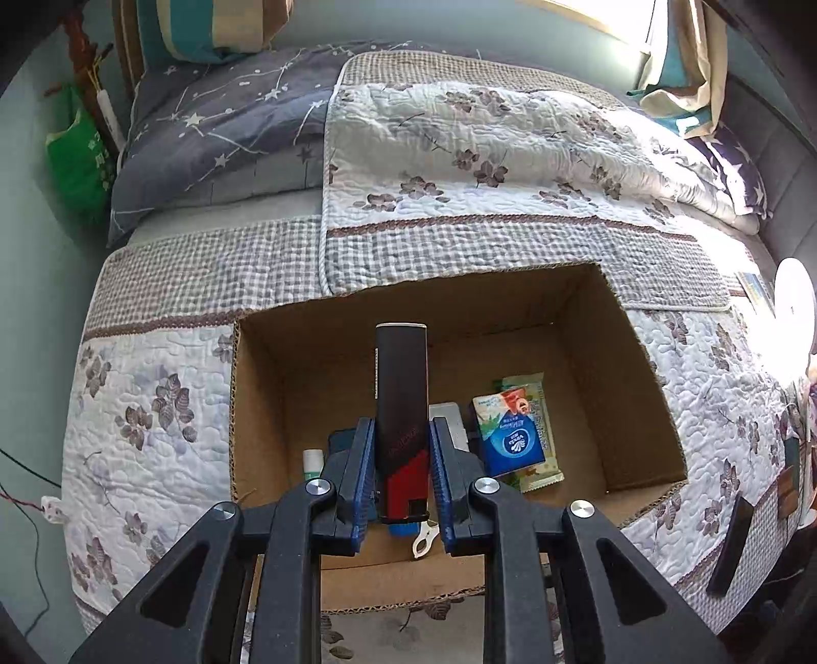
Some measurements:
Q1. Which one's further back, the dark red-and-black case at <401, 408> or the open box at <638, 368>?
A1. the open box

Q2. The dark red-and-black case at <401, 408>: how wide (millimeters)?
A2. 19 millimetres

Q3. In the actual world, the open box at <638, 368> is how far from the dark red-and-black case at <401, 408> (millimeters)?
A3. 227 millimetres

